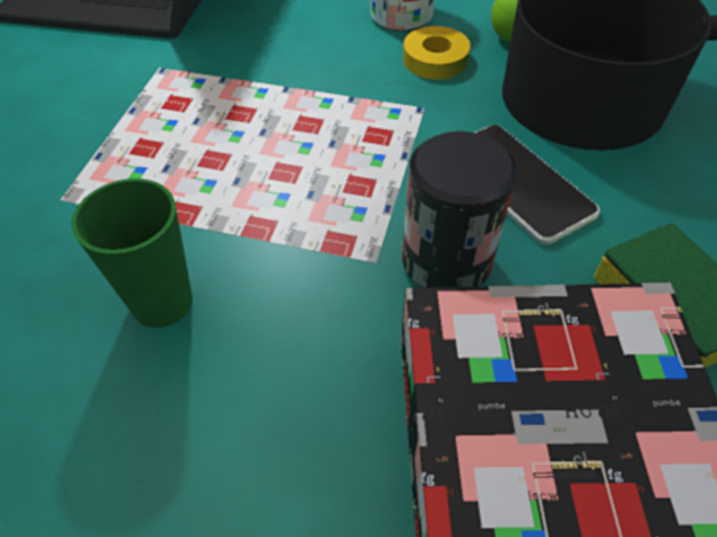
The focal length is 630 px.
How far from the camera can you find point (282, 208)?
56.6 centimetres

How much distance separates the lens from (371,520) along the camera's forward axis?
0.397m

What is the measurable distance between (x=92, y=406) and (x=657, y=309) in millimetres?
392

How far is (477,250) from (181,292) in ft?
0.728

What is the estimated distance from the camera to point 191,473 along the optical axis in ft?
1.365

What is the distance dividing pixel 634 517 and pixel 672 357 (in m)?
0.109

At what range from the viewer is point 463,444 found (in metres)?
0.358

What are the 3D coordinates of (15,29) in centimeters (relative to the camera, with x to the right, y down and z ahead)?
(-40.9, -28.5, 75.1)

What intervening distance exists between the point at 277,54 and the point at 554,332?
47.1 centimetres

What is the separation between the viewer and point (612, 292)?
1.390 ft

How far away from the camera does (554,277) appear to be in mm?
518

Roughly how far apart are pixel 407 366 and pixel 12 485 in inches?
10.79

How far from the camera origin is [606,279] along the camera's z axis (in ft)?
1.640

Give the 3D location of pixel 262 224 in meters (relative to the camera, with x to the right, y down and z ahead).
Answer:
(-0.084, -0.039, 0.554)

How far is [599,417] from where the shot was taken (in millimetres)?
368

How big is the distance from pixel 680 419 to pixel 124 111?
0.573 metres

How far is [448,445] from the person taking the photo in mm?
358

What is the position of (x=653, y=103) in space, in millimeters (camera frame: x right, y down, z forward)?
(263, -148, 575)
